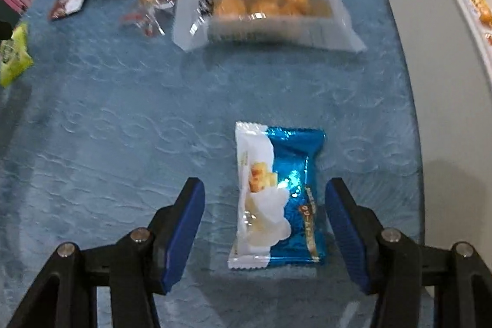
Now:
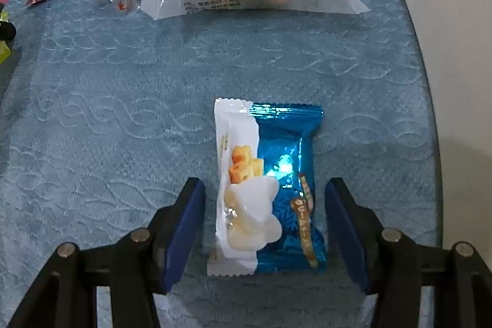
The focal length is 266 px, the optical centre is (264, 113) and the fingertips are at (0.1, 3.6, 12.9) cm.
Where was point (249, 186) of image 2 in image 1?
[265, 195]
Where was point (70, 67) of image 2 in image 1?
[99, 84]
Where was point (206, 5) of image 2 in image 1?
[227, 38]
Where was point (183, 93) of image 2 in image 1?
[207, 115]
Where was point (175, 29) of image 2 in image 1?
[198, 57]
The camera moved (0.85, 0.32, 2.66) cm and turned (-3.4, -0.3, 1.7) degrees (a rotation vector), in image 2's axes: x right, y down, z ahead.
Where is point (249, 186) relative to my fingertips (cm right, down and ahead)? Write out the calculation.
Match in image 1: (265, 195)
Lens distortion: small
Corrected for the turn = (265, 195) rotated by (3.4, 0.3, -1.7) degrees = (269, 178)
Shift in x = 269 − 249 = 20 px
Pixels from centre = 269 − 264 = 5 px
Depth = (focal length × move right − pixels from centre × move ahead) ÷ shift = (266 × 0.85 − 5 × 2.66) ÷ 20 = (226.1 − 13.3) ÷ 20 = 212.8 ÷ 20 = 10.6 cm
Right of the camera = (x − centre x) × depth ÷ focal length = (249 − 264) × 10.6 ÷ 266 = -0.6 cm
Down from the camera = (y − centre y) × depth ÷ focal length = (186 − 113) × 10.6 ÷ 266 = 2.9 cm
From the fingertips = (right, down, depth) − fingertips = (-0.6, 2.9, 10.6) − (0.1, 3.6, 12.9) = (-0.7, -0.7, -2.3) cm
Would the fingertips close on that exact spot? maybe
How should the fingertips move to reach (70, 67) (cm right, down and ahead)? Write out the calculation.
Match in image 1: (99, 84)
Lens distortion: too large to triangulate
Depth by eye ≈ 14.7 cm
Right of the camera ≈ -13.4 cm
Down from the camera ≈ -3.3 cm
From the fingertips = (right, down, depth) − fingertips = (-13.4, -3.3, 14.7) − (0.1, 3.6, 12.9) = (-13.5, -6.9, 1.8) cm
Would the fingertips close on that exact spot? no
